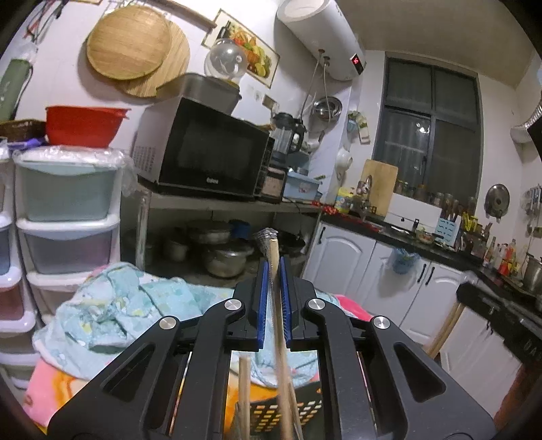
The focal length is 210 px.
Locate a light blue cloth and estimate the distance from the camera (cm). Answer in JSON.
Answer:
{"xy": [128, 305], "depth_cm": 31.5}

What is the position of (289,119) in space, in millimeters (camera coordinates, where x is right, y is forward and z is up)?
(91, 943, 470)

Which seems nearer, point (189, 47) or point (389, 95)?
point (189, 47)

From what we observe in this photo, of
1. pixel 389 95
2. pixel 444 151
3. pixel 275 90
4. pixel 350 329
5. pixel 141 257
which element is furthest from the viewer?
pixel 389 95

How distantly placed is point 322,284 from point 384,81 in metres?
2.095

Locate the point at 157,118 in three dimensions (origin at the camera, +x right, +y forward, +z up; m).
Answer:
(-0.365, 0.547, 0.313)

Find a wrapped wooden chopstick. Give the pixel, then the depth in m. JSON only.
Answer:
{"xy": [272, 257], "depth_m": 0.117}

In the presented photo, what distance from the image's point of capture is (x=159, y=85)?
66.0cm

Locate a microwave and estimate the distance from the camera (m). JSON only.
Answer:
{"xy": [206, 152], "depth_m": 0.600}

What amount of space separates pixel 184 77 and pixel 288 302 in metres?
0.672

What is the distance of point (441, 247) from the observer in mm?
1213

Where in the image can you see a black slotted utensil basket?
(271, 416)

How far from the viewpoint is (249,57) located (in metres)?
0.982

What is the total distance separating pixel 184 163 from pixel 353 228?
3.692ft

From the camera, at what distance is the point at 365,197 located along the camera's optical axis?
160.4 centimetres

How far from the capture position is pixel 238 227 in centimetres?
107.4

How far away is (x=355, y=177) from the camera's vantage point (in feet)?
5.997

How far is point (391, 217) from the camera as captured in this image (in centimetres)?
163.5

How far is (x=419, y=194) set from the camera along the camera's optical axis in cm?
151.7

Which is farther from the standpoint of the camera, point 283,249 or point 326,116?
point 326,116

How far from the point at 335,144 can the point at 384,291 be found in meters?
1.219
